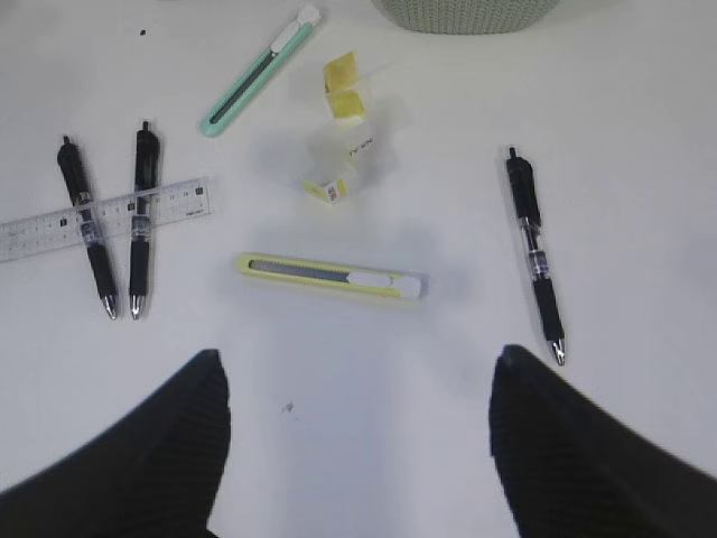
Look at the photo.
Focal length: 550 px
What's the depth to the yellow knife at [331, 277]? 368 millimetres.
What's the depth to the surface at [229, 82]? 422 millimetres.
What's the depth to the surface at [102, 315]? 385 millimetres.
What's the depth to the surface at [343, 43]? 421 millimetres.
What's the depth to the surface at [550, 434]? 88 millimetres.
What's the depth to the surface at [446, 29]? 404 millimetres.
